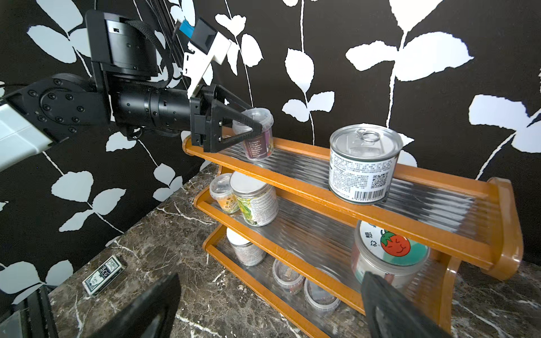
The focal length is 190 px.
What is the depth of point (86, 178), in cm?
60.5
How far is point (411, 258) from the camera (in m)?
0.224
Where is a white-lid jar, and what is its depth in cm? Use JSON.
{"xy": [250, 254], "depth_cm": 45.2}
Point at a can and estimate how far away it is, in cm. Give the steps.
Location: (365, 146)
Endpoints: (347, 201), (372, 124)
Size in pixels = √((372 − 347)² + (201 − 124)²) = 81 px
Actual size ≈ 9.4 cm
Distance from the camera = focal length × actual size / size in pixels = 190 × 9.4 / 81 = 22.0 cm
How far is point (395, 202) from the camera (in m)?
0.225
